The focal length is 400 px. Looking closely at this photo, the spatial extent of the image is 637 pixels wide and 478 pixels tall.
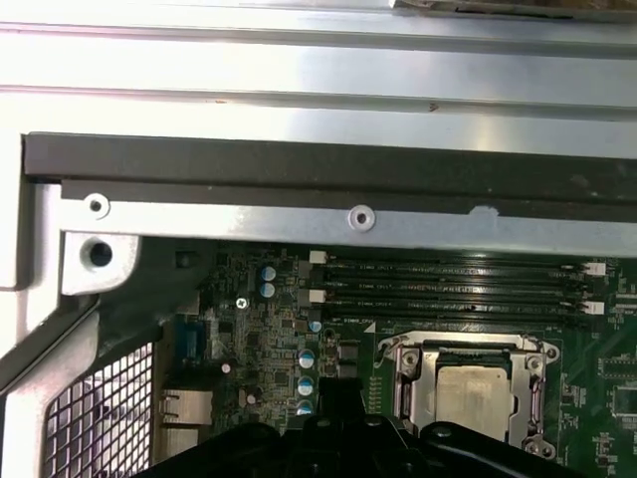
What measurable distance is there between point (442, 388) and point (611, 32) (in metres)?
0.249

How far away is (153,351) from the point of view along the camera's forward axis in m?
0.187

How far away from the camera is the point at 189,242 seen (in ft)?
0.465

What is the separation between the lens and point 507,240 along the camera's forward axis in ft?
0.242

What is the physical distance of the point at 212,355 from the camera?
8.74 inches

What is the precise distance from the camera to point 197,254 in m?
0.153

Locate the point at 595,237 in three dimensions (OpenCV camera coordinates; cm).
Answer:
(5.3, -0.1, 7.4)

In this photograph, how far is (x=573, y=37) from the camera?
25.0cm

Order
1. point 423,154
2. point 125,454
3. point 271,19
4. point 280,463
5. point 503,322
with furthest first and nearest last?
point 271,19, point 503,322, point 125,454, point 280,463, point 423,154

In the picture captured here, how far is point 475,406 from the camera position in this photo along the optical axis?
8.42 inches

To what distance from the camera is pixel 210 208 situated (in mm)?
74

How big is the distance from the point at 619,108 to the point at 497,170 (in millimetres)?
254

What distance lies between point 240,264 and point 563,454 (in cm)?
21.3

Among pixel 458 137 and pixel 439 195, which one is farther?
pixel 458 137

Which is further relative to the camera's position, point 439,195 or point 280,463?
point 280,463

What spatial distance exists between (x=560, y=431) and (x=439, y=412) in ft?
0.242

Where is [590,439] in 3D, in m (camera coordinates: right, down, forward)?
(0.156, 0.112, 0.222)

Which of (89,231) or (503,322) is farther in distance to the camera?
(503,322)

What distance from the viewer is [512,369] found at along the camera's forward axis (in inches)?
8.47

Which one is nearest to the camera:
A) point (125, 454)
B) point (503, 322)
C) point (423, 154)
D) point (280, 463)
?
point (423, 154)

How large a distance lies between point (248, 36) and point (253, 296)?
0.165 meters

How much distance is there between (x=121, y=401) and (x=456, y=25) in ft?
0.916

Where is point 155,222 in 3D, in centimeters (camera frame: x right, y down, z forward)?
(-3.0, -0.4, 7.4)
